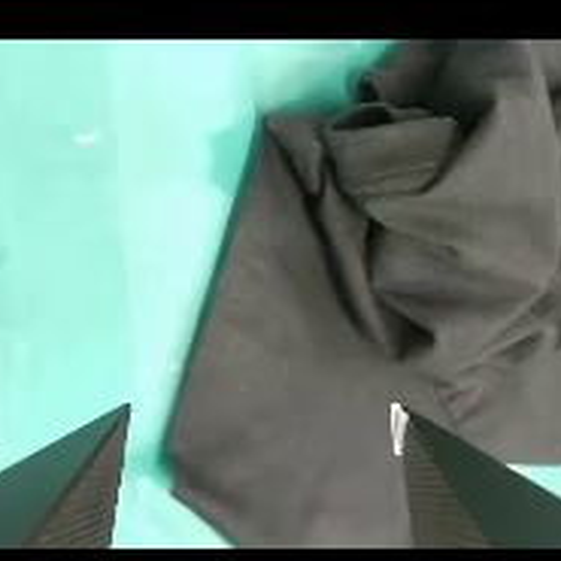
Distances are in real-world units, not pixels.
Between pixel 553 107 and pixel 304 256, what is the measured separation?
19.3cm

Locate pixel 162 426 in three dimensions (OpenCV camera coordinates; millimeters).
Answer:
(-52, 64, 316)

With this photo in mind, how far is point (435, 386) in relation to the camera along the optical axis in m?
0.41

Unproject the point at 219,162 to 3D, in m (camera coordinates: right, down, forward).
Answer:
(-0.026, -0.050, 0.312)

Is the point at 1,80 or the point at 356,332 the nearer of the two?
the point at 1,80

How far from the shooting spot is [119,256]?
293 mm

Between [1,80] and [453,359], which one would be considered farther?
[453,359]

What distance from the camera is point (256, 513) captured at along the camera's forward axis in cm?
35.2

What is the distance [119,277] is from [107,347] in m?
0.03

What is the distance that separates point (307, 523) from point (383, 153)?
0.618 feet

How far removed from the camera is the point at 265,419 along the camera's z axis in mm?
347

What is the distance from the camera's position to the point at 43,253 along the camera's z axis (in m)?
0.28

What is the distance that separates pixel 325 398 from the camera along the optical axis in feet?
1.20

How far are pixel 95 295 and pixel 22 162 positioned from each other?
2.30 inches

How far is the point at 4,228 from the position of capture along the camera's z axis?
0.27 meters

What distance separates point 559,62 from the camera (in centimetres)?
42.8

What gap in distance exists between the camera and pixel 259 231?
0.33 metres

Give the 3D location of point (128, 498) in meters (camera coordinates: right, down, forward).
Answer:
(-0.066, 0.095, 0.312)

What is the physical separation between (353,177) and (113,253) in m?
0.12
